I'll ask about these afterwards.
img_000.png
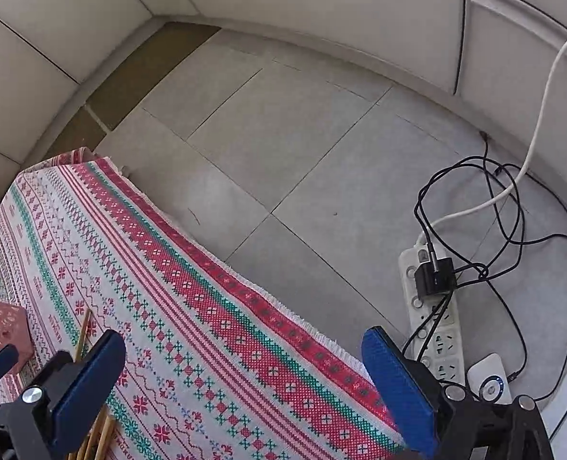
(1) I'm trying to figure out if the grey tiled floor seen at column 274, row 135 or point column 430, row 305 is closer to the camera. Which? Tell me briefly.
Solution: The nearer one is point column 430, row 305.
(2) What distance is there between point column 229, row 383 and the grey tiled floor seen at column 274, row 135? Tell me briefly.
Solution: Roughly 486 mm in a straight line.
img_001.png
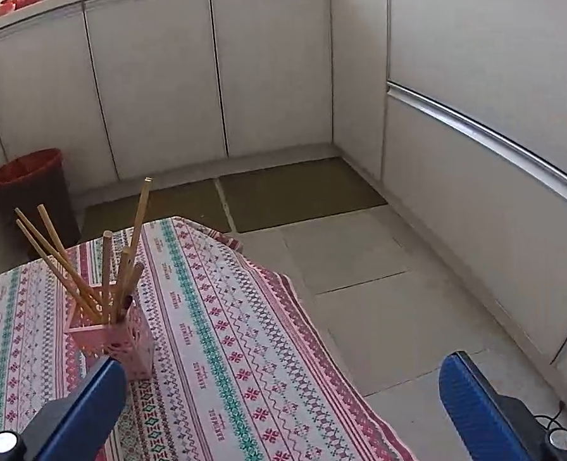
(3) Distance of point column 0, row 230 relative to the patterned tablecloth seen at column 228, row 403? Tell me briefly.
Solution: Roughly 1074 mm in a straight line.
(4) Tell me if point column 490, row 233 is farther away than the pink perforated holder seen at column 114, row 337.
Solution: Yep.
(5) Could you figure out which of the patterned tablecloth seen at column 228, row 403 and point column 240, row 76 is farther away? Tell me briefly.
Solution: Point column 240, row 76 is further away.
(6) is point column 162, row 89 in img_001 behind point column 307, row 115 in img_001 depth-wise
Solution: Nope.
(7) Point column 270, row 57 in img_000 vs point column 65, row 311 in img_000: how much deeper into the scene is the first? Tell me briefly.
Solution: Around 427 mm deeper.
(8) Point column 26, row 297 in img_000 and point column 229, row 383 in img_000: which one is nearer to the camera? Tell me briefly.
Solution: Point column 229, row 383 in img_000 sits closer.
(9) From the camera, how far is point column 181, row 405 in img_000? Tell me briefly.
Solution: Roughly 166 mm.
